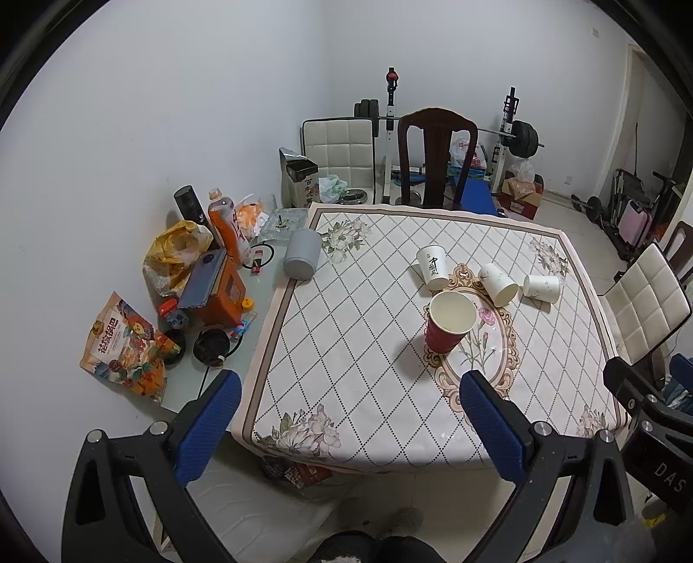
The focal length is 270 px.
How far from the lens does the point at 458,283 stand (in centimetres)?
60.0

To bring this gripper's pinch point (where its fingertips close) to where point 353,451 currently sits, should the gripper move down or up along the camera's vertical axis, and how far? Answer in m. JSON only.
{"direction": "down", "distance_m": 0.230}

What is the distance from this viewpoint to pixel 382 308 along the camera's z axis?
57.2 centimetres

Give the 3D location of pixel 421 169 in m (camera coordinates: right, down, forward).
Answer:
(0.693, -1.179, 2.256)

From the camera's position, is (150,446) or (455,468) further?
(455,468)

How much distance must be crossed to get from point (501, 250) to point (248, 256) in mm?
704

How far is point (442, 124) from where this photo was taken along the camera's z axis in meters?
1.062

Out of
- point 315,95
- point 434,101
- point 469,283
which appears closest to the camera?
point 469,283

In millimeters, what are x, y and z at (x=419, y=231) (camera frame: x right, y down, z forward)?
(203, -176, 724)

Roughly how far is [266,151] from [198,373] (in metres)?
0.907

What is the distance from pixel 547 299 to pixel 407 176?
0.995m

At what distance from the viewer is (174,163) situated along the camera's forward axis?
19.75 inches

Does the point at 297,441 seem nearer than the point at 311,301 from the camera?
Yes

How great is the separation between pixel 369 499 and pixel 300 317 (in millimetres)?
850

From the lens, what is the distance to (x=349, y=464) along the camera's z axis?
1.297ft

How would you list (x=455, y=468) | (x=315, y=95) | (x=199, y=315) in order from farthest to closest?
(x=315, y=95), (x=199, y=315), (x=455, y=468)

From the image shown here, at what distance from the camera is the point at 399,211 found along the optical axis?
78.6cm

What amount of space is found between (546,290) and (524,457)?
2.024 ft

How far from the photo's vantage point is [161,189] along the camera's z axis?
1.579ft

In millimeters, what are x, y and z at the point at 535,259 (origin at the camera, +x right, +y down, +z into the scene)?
(552, -102, 638)

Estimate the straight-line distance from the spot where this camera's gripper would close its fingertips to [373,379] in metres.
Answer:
0.368

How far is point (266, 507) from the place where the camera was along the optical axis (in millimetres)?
461

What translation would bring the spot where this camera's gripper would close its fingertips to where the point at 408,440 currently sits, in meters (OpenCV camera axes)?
(0.102, 0.215, 0.266)

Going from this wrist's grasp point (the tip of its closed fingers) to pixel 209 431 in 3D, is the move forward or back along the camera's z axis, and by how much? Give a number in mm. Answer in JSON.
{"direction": "back", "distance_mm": 51}

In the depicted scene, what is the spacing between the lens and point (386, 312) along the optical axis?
56.4cm

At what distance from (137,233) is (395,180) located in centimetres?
227.7
